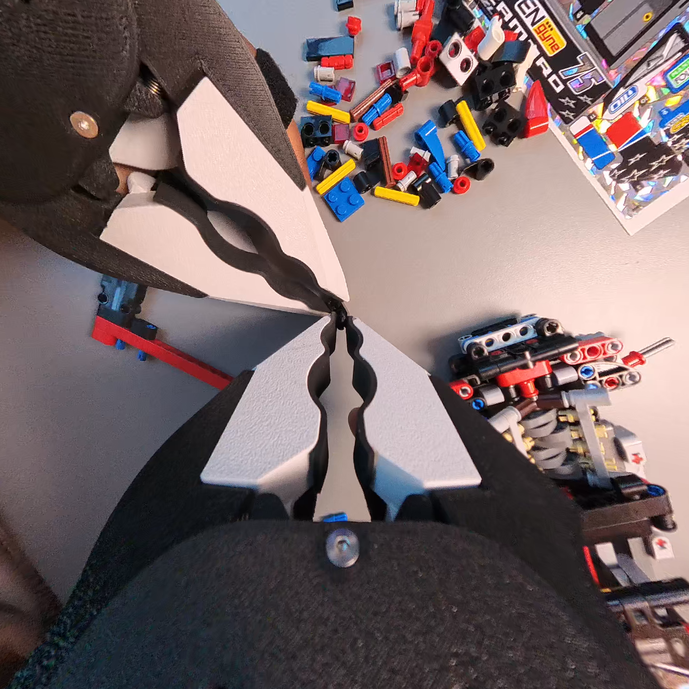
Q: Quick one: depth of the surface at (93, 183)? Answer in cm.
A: 9.0 cm.
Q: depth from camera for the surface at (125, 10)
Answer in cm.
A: 6.8 cm.
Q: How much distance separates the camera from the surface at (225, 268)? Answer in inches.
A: 4.7 in.
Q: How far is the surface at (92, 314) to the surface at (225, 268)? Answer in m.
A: 0.137 m.
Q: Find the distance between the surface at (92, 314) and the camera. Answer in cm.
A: 19.1 cm.
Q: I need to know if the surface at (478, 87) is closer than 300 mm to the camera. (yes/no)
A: Yes.
